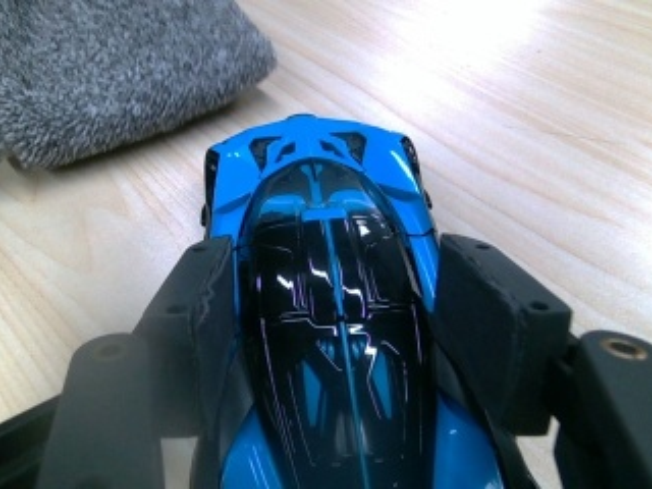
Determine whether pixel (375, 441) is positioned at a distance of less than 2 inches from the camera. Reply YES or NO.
NO
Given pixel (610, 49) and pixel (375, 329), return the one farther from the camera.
Pixel (610, 49)
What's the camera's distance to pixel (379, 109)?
About 7.4 inches
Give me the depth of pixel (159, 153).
About 6.7 inches
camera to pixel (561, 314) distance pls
About 2.6 inches
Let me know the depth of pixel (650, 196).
About 6.4 inches
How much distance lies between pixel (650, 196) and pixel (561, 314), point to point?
About 5.1 inches
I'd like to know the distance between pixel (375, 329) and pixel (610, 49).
About 8.3 inches
